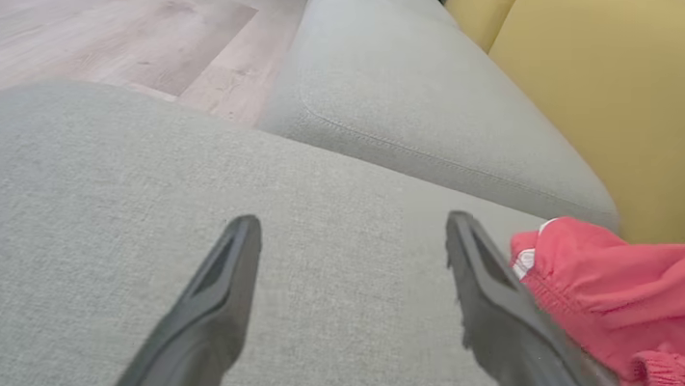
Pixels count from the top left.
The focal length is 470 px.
Nearer to camera: the spot at pixel 416,140, or the spot at pixel 136,193?
spot at pixel 136,193
Please report the distance between the lens and the spot at pixel 72,294. In meters, please. No need to be exact. Number only.
0.23
Please tell me the depth of the spot at pixel 41,263 as seen from the camera. In meters, please. No need to be exact. Number only.
0.24
What distance separates the spot at pixel 308,191 from the camera (meters)? No need to be exact. Number only.
0.37
How far from the camera would you say the spot at pixel 150,302 is (meters)? No need to be exact. Number only.
0.24
Would you say the spot at pixel 629,278 sits under 0.5 metres away from the camera?
yes
